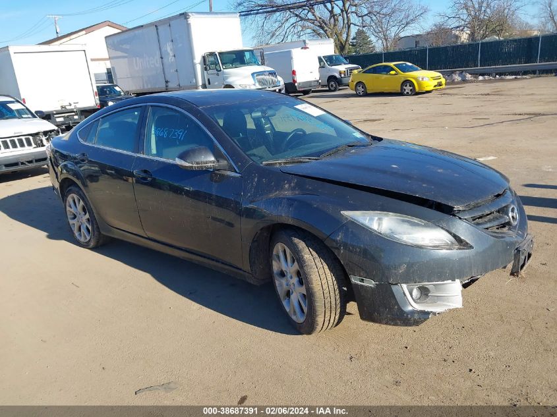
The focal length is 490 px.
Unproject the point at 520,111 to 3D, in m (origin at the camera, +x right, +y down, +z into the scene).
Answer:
(7.10, -2.86, 14.40)

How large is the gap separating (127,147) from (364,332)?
9.08 feet

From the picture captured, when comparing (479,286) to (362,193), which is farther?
(479,286)

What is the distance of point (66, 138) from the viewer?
18.6 feet

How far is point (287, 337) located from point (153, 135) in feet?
7.16

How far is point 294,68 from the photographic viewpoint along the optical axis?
26906 mm

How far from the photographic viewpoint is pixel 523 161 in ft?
26.1

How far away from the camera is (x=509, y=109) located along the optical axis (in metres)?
14.9

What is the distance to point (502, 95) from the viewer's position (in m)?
19.4

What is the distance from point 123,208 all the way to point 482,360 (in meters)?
3.33

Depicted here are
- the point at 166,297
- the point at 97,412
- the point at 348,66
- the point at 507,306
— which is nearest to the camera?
the point at 97,412

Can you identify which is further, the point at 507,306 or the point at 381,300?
the point at 507,306

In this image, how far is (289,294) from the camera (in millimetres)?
3479

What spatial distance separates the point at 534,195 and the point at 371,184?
3812 mm

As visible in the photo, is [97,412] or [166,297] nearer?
[97,412]

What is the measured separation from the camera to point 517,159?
8.08 metres

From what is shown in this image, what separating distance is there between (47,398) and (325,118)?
10.5 feet

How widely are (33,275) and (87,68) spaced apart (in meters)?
15.3

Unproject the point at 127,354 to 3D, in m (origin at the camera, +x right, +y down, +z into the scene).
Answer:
(-1.06, 1.02, 3.45)

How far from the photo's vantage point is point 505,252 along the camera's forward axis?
306 centimetres

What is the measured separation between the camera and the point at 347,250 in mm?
2982

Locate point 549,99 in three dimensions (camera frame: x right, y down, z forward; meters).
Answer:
(9.27, -3.75, 16.80)

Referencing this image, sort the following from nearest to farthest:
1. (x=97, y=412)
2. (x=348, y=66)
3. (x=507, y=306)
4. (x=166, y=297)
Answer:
(x=97, y=412)
(x=507, y=306)
(x=166, y=297)
(x=348, y=66)
